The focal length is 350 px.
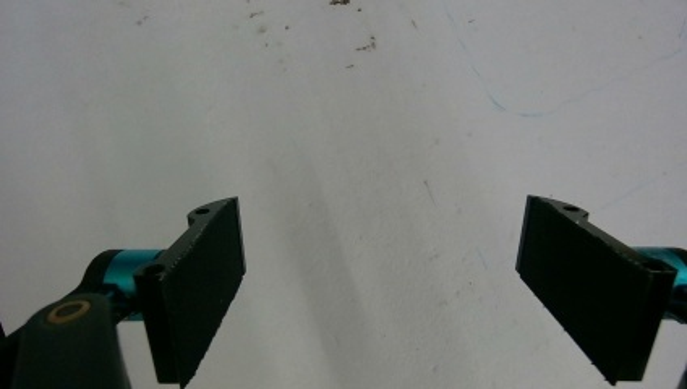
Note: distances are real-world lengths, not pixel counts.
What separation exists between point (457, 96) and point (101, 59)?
21.1cm

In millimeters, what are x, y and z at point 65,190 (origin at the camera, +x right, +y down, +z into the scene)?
(-149, -2, 188)

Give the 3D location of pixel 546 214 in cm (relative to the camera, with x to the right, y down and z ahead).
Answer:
(5.2, 0.5, 9.0)

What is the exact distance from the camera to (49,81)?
0.632 feet

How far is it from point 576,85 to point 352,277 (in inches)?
7.75

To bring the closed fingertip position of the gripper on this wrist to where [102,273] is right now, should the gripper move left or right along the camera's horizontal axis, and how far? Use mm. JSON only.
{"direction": "left", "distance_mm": 59}

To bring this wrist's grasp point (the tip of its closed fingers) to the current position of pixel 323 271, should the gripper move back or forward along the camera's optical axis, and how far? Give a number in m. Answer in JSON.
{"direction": "forward", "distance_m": 0.089}

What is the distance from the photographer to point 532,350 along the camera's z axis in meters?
0.214

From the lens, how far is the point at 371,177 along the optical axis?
21.1cm

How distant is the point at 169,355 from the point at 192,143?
15.5 centimetres

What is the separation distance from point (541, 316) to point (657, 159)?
13.6 centimetres

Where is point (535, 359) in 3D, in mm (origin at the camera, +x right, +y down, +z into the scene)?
(118, 101, 213)

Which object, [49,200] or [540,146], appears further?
[540,146]

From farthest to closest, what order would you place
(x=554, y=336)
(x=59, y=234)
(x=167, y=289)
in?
(x=554, y=336), (x=59, y=234), (x=167, y=289)

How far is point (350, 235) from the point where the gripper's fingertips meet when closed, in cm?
9.5

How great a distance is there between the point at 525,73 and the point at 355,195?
0.461 feet

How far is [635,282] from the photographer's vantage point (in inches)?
2.53

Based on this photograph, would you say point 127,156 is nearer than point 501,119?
Yes

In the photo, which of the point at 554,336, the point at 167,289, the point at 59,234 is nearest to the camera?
the point at 167,289

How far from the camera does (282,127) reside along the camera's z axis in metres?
0.207

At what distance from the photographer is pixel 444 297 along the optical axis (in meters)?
0.209

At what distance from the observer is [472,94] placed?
22.4 centimetres

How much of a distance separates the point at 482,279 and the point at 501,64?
0.457ft

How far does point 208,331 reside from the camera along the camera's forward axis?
0.078 metres

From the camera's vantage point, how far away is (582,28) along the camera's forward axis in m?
0.240

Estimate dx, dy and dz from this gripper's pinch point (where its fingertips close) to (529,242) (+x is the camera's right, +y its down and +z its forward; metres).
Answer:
(0.043, 0.007, -0.014)
